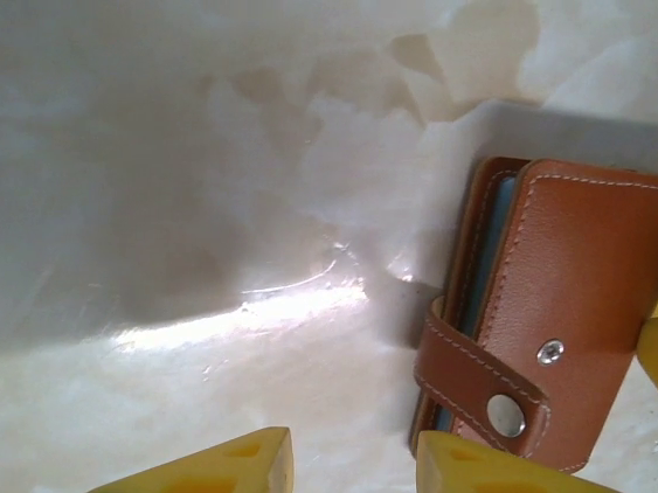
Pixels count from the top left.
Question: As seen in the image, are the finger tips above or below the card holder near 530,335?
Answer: below

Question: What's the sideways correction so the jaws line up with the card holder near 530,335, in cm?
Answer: 4.8 cm right

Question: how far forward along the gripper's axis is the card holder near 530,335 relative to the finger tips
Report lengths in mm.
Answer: 39 mm

